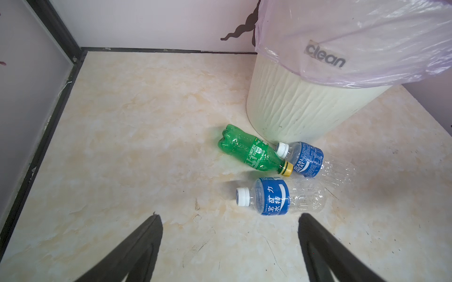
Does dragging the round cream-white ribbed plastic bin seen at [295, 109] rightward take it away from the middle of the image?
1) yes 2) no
1
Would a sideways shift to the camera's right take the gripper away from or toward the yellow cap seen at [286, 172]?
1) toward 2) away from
1
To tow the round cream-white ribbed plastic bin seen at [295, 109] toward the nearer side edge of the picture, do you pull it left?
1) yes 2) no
2
